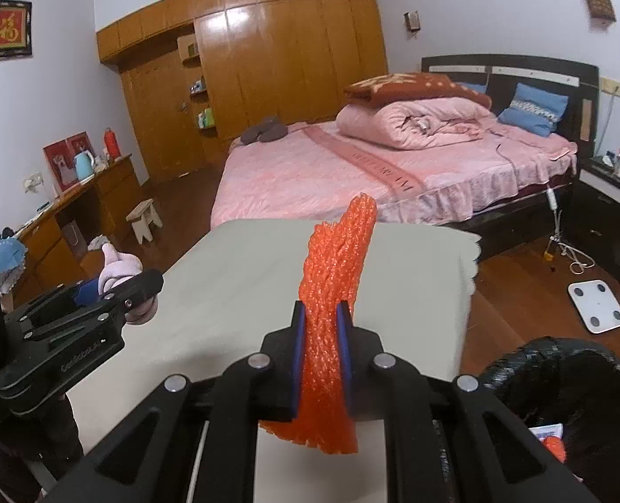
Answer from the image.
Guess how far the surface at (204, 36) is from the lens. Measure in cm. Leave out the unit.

221.6

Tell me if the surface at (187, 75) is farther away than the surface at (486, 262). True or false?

True

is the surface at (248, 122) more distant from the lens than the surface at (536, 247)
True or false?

True

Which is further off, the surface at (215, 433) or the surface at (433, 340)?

surface at (433, 340)

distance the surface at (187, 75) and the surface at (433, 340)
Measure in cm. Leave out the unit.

366.6

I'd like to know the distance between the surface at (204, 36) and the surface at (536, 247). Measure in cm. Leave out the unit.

365.4

